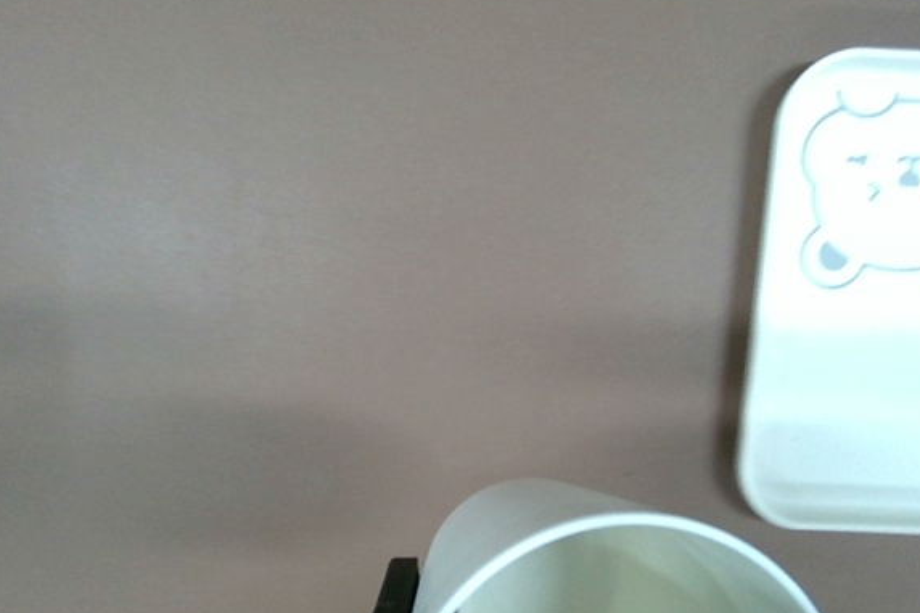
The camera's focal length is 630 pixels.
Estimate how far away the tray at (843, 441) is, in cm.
29.3
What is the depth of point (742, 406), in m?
0.306
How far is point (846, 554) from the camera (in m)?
0.318
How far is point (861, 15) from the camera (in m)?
0.281
